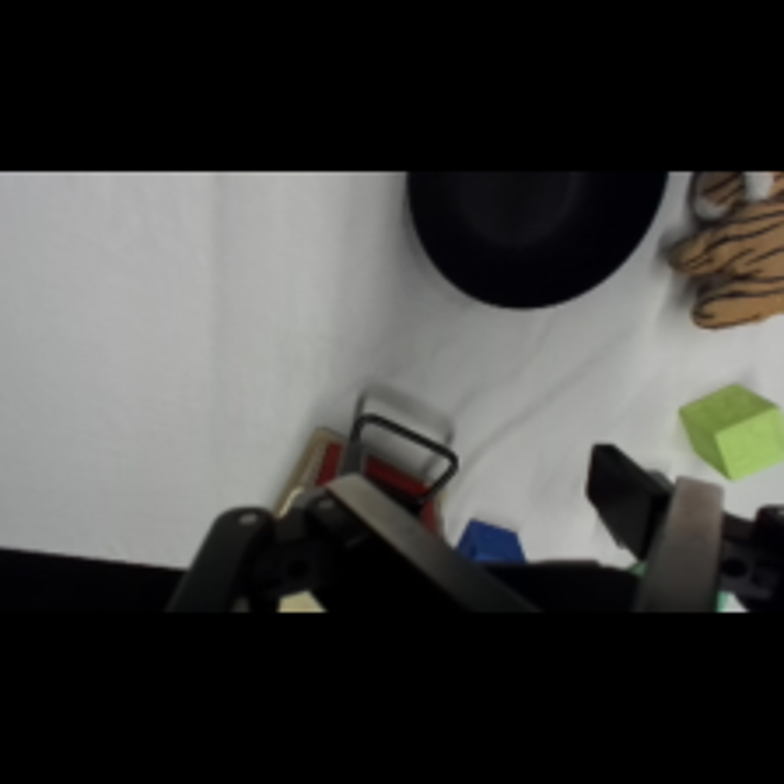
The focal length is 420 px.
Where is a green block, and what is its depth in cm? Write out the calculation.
Position in the image: (736, 432)
Edges: (722, 394), (755, 471)
Size in pixels = √((755 − 722)² + (471 − 394)²) = 84 px
Physical size ≈ 7.5 cm
Depth = focal length × physical size / size in pixels = 420 × 7.5 / 84 = 37.5 cm
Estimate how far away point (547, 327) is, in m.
0.393
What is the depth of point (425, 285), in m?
0.382
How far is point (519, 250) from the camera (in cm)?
36.5
